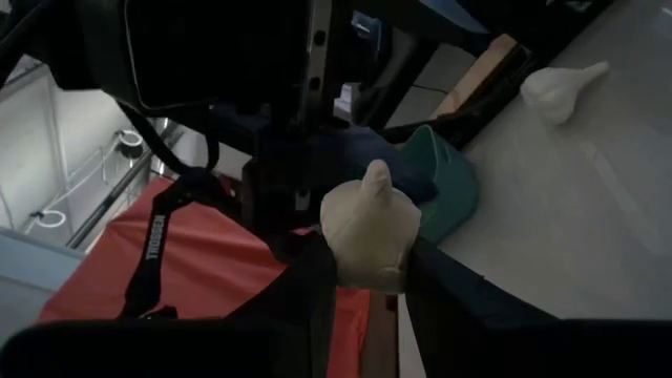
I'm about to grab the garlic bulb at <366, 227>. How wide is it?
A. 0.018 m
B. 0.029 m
B. 0.029 m

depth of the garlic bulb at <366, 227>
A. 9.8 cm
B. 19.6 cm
A. 9.8 cm

